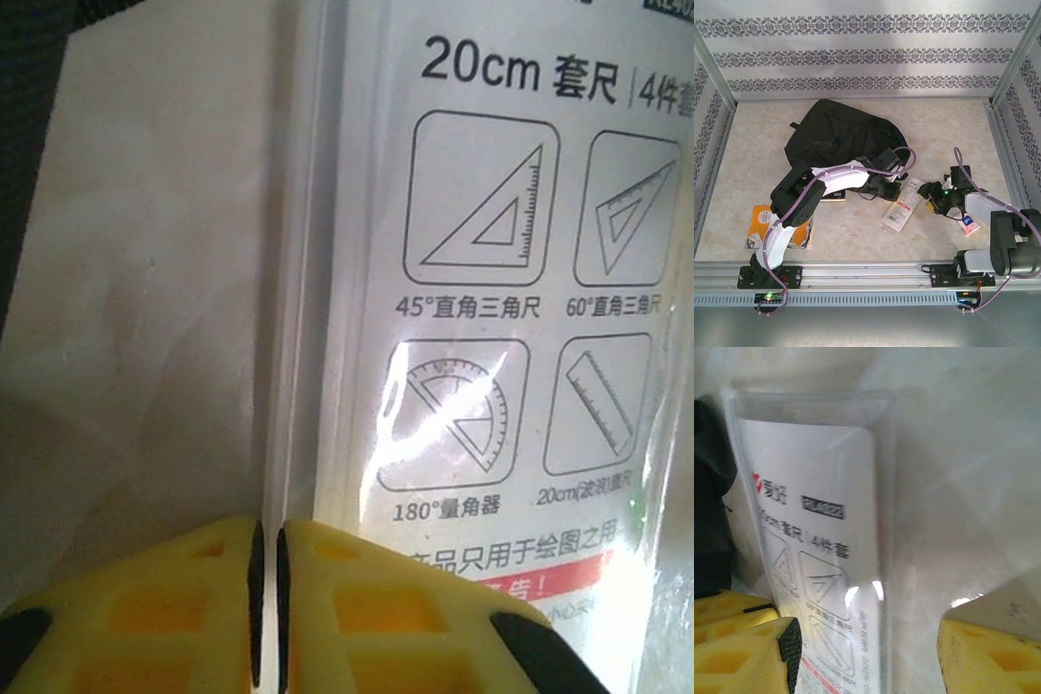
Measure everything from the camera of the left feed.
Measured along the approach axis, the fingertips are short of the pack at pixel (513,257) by 2 centimetres.
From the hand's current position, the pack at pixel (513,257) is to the right.
